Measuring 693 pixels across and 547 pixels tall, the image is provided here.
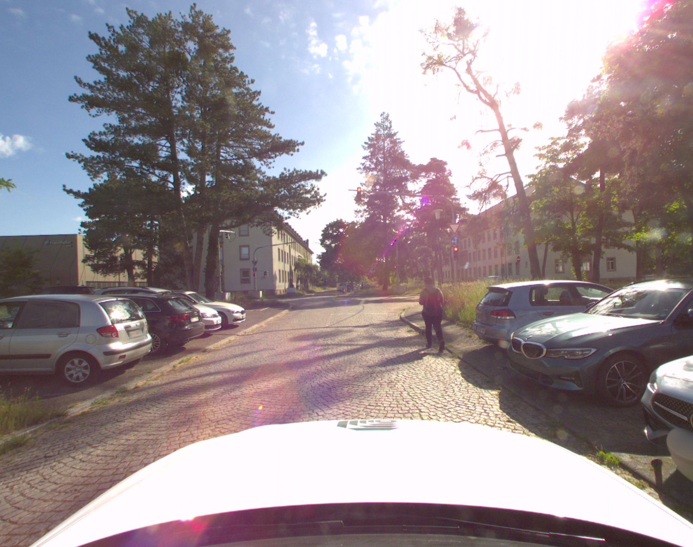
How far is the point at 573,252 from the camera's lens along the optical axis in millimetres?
31409

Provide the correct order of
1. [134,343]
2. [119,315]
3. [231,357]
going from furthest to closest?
[231,357]
[119,315]
[134,343]

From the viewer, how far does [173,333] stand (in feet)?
29.0

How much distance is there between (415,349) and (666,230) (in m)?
21.0

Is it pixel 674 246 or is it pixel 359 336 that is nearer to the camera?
pixel 359 336

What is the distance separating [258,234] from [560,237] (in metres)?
40.0

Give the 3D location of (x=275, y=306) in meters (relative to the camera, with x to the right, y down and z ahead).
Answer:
(-5.14, 2.36, 26.89)

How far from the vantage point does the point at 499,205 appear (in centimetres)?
2434

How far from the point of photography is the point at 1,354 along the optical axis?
6.13 meters

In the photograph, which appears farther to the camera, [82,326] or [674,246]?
[674,246]

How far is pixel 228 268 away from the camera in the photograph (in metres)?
55.3

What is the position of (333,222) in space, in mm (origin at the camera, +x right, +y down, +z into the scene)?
(-2263, -9133, 66775)

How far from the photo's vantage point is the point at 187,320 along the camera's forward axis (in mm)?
9339

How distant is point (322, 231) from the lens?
2645 inches

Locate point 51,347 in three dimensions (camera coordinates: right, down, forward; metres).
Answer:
(-4.80, 1.20, 6.17)

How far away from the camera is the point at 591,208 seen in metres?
23.0

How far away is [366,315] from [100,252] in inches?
1836

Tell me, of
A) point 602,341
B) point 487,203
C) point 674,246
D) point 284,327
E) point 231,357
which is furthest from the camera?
point 487,203

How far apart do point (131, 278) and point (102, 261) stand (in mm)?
5013

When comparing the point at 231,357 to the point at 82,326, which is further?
the point at 231,357

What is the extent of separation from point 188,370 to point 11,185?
6.06 metres

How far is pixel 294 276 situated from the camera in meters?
77.2

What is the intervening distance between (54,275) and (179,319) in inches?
2376
